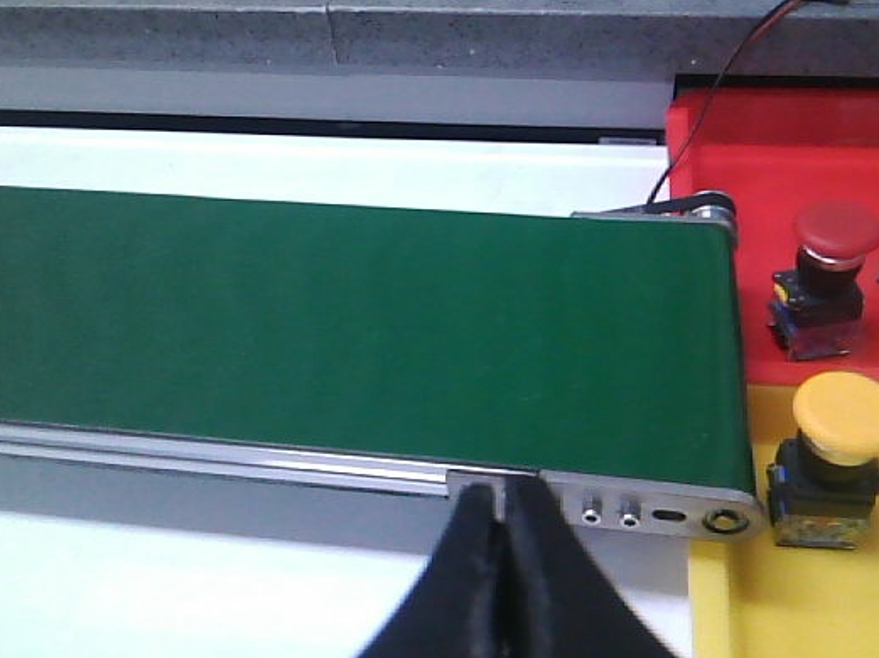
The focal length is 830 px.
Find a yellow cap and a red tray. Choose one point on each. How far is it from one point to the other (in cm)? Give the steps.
Yellow cap: pixel (847, 414), depth: about 30.4 cm
Red tray: pixel (783, 149), depth: about 55.4 cm
Difference across the image: about 16.0 cm
Depth difference = 55.4 - 30.4 = 25.0 cm
Straight-line distance = sqrt(difference across the image^2 + depth difference^2) = sqrt(16.0^2 + 25.0^2) = 29.7 cm
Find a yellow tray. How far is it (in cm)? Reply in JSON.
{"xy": [844, 647], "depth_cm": 32.1}
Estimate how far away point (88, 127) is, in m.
0.63
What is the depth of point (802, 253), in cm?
38.6
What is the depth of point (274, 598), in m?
0.35
